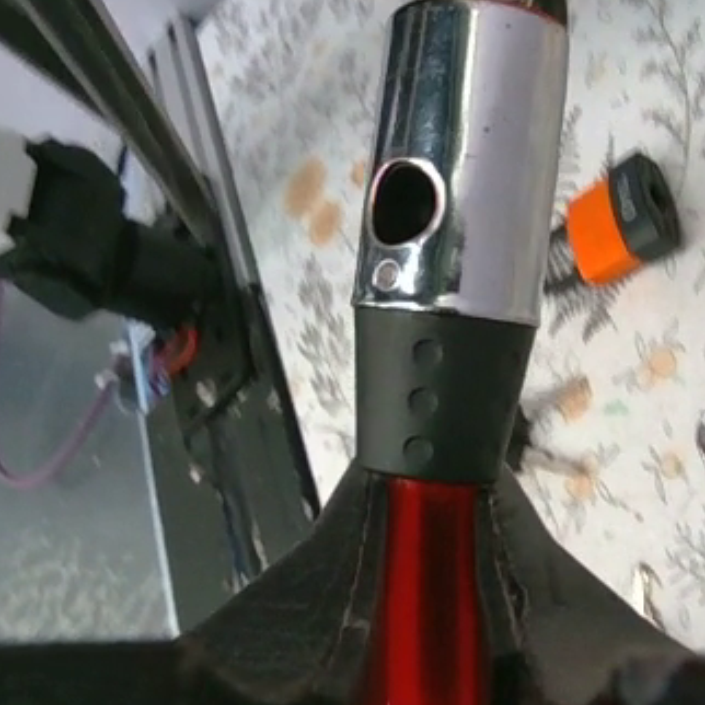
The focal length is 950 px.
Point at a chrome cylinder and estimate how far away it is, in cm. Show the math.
Pixel: (476, 79)
Edges: (445, 312), (484, 2)
Apparent size = sqrt((484 - 445)^2 + (312 - 2)^2) = 312 px
Real size ≈ 3.8 cm
Distance = focal length * real size / apparent size = 950 * 3.8 / 312 = 11.6 cm
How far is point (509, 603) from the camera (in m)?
0.088
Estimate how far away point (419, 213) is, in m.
0.117
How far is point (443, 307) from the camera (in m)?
0.115
